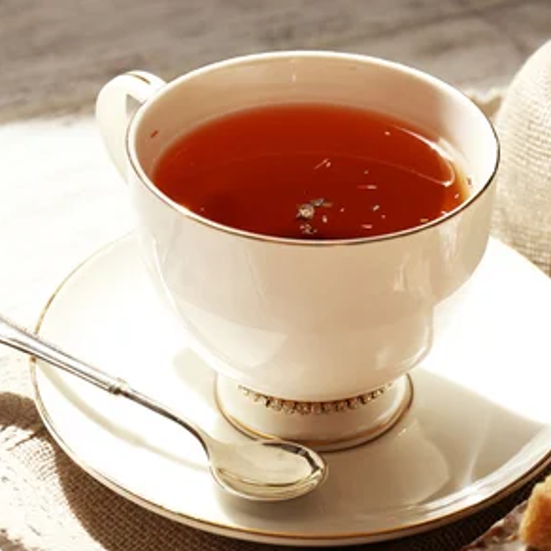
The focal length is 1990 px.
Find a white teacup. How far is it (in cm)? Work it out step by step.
Location: (304, 291)
Endpoints: (225, 61), (376, 434)
Size in the image = sqrt((376 - 225)**2 + (434 - 61)**2) = 402 px
True size ~ 10.0 cm
Distance from the camera = focal length * true size / size in the image = 1990 * 10.0 / 402 = 49.5 cm
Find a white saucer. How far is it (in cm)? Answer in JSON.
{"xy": [372, 485], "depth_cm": 50.5}
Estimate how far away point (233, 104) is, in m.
0.527
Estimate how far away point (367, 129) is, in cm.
52.8
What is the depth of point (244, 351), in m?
0.495
